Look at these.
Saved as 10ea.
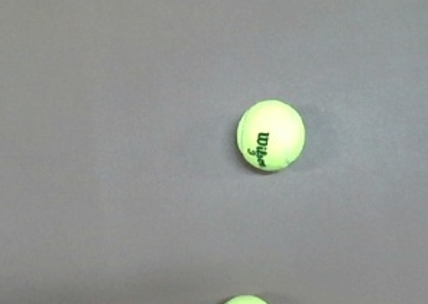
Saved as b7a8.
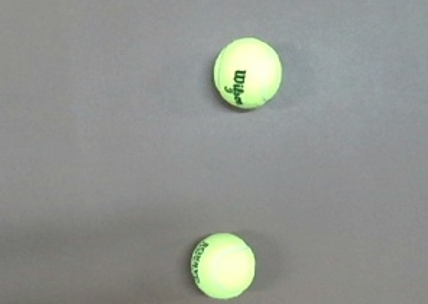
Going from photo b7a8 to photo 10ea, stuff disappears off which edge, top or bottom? Bottom
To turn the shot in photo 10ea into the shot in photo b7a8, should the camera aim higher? No
